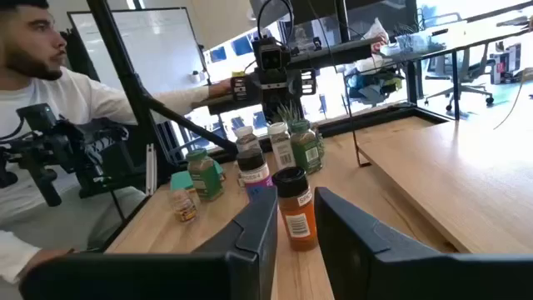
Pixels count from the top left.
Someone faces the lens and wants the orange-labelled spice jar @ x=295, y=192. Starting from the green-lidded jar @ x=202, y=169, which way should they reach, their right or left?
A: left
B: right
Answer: A
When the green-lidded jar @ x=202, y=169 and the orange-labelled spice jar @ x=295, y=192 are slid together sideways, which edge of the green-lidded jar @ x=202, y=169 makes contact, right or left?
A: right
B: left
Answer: A
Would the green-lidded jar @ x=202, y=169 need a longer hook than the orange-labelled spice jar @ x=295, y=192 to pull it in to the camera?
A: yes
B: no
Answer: A
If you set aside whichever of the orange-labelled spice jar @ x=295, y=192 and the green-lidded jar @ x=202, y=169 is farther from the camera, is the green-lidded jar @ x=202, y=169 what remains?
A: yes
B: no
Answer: B
